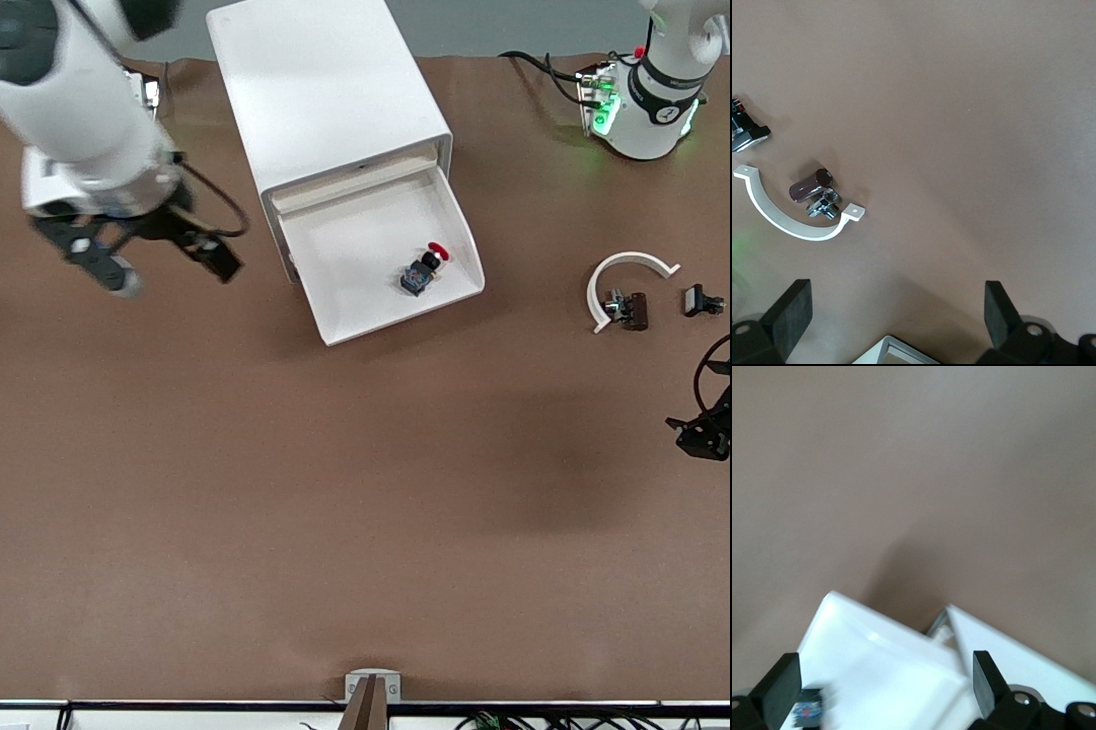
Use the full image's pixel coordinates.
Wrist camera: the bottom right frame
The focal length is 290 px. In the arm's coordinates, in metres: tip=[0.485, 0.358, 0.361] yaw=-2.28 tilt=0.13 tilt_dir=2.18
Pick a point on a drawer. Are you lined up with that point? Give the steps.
Drawer: pixel (881, 669)
Spot straight below the gripper: (903, 534)
Error right in the picture ≈ -0.027 m
Error up in the picture ≈ -0.158 m
Picture right, in the arm's axes = (cos(yaw), sin(yaw)) = (cos(-2.28), sin(-2.28)) = (-0.651, -0.759)
Picture up, in the arm's axes = (-sin(yaw), cos(yaw)) = (0.759, -0.651)
Move = error right × picture right + error up × picture up = -0.027 × (-0.651, -0.759) + (-0.158) × (0.759, -0.651) = (-0.102, 0.123) m
Goal = tip + move = (0.485, 0.358) + (-0.102, 0.123) = (0.383, 0.481) m
Distance to move = √((-0.102)² + 0.123²) = 0.160 m
Lined up (within 0.02 m)? 0.160 ≥ 0.02, so no
